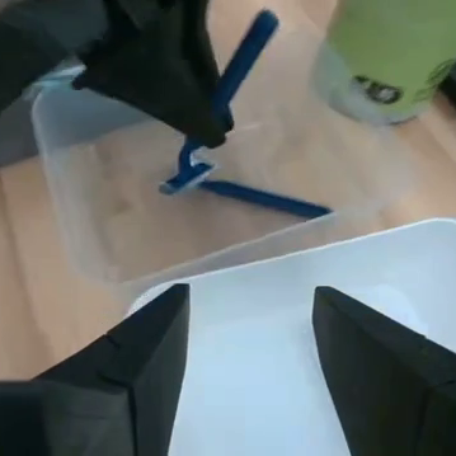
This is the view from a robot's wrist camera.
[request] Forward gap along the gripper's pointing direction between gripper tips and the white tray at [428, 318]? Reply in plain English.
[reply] Roughly 13cm.
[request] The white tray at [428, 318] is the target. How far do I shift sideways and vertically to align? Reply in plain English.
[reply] Needs 12cm to the right and 9cm down to point at the white tray at [428, 318].
